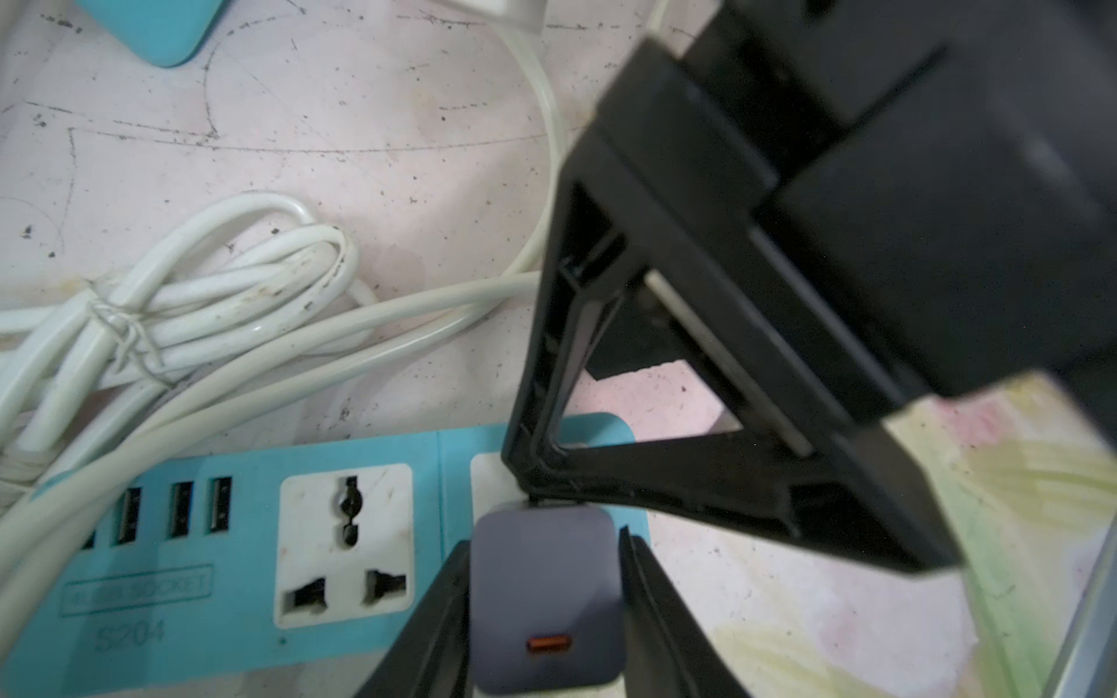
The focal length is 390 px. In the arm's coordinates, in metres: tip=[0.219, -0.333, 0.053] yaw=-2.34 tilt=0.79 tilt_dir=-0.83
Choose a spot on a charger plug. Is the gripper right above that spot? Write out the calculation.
Charger plug: pixel (547, 598)
Where the gripper would land: (551, 561)
Offset right in the picture ≈ -0.002 m
Offset up in the picture ≈ -0.002 m
Picture right, in the arm's axes = (cos(yaw), sin(yaw)) = (cos(-2.34), sin(-2.34)) = (-0.696, -0.718)
Picture up, in the arm's axes = (-sin(yaw), cos(yaw)) = (0.718, -0.696)
Move = offset right × picture right + offset up × picture up = -0.002 × (-0.696, -0.718) + (-0.002) × (0.718, -0.696) = (0.000, 0.003) m
Goal = tip + move = (0.219, -0.333) + (0.000, 0.003) = (0.219, -0.330) m
Distance to move = √(0.000² + 0.003²) = 0.003 m
Lined up (within 0.02 m)? 0.003 < 0.02, so yes
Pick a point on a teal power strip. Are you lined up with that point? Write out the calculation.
Teal power strip: pixel (241, 617)
Where the gripper would land: (551, 561)
Offset right in the picture ≈ -0.076 m
Offset up in the picture ≈ -0.012 m
Picture right, in the arm's axes = (cos(yaw), sin(yaw)) = (cos(-2.34), sin(-2.34)) = (-0.696, -0.718)
Picture up, in the arm's axes = (-sin(yaw), cos(yaw)) = (0.718, -0.696)
Move = offset right × picture right + offset up × picture up = -0.076 × (-0.696, -0.718) + (-0.012) × (0.718, -0.696) = (0.044, 0.063) m
Goal = tip + move = (0.219, -0.333) + (0.044, 0.063) = (0.263, -0.270) m
Distance to move = √(0.044² + 0.063²) = 0.077 m
Lined up (within 0.02 m)? 0.077 ≥ 0.02, so no
